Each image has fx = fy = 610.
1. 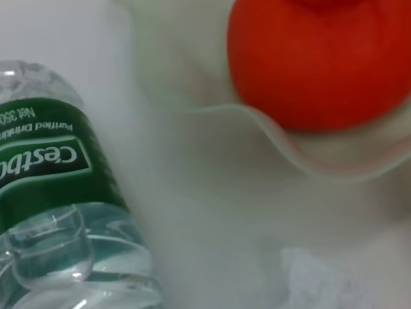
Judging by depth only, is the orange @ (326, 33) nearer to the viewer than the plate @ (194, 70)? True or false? true
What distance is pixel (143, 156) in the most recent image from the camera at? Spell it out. twenty-nine centimetres
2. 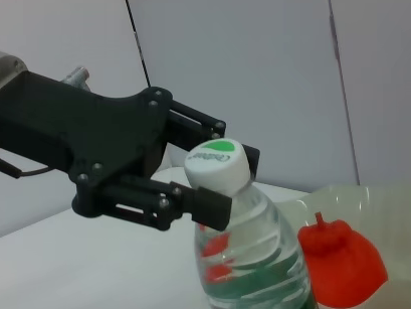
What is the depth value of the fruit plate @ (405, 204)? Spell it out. fifty-seven centimetres
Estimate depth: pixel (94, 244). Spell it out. seventy-seven centimetres
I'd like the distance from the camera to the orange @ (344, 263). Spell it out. forty-seven centimetres
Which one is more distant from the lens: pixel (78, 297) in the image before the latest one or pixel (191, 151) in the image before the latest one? pixel (191, 151) in the image before the latest one
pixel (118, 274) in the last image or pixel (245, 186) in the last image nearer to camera pixel (245, 186) in the last image
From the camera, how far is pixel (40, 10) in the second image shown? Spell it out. eighty-nine centimetres
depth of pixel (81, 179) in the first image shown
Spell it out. twenty-two centimetres
